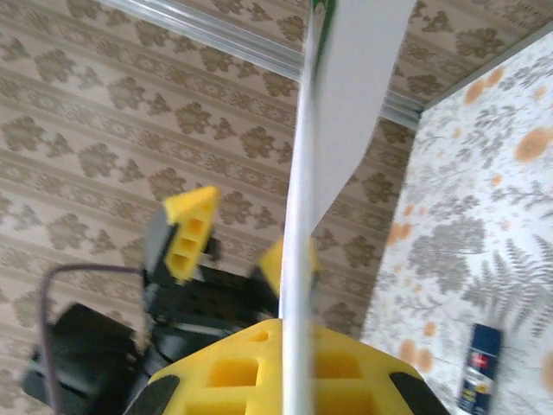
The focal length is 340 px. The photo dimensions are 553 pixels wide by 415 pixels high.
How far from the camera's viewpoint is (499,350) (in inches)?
12.73

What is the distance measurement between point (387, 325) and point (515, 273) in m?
0.237

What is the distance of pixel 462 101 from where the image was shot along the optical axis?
543 millimetres

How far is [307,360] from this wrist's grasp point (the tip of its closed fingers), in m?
0.027

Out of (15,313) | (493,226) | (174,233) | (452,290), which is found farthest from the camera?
(15,313)

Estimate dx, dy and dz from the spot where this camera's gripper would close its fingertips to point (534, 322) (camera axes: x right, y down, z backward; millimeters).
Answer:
(232, 70, -211)

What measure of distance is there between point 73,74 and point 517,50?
2.449 feet

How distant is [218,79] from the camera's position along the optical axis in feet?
2.250

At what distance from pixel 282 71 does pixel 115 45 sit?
333 millimetres

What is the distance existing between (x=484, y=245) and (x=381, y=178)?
0.347 metres

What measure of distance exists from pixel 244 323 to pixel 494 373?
0.828ft

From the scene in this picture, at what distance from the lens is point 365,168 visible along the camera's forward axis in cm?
72.1

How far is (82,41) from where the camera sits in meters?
0.644

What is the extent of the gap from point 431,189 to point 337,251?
8.97 inches

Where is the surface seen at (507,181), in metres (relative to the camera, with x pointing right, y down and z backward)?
(0.269, -0.030, -0.393)

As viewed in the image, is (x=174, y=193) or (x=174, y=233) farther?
(x=174, y=193)

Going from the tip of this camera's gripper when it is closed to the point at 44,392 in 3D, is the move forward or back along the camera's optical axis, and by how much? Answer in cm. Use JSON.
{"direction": "forward", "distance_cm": 15.7}

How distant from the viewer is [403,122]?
74.1 centimetres

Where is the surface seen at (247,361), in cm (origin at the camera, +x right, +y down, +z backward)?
(-0.7, 3.2, -7.0)

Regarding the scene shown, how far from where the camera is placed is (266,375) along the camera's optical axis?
0.064m

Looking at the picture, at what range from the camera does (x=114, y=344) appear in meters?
0.263

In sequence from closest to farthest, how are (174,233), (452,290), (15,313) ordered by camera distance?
(174,233), (452,290), (15,313)

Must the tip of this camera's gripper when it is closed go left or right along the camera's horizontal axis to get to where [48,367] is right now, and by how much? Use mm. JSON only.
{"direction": "left", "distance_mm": 168}

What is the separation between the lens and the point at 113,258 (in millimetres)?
618

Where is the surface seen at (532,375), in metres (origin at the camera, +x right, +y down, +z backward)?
(0.221, 0.147, -0.291)

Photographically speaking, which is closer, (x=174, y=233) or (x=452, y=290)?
(x=174, y=233)

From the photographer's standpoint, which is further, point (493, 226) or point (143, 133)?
point (143, 133)
